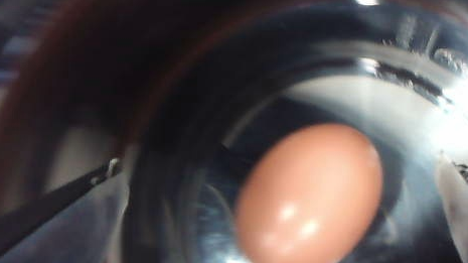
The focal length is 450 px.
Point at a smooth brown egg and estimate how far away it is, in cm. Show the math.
Location: (308, 200)
Opposite edges: (249, 260), (369, 140)
Apparent size = sqrt((369 - 249)**2 + (260 - 140)**2) = 170 px
Actual size ~ 5.6 cm
Distance from the camera = focal length * actual size / apparent size = 450 * 5.6 / 170 = 14.8 cm
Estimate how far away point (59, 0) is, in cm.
13.8
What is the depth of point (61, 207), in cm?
9.8
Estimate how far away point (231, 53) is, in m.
0.190
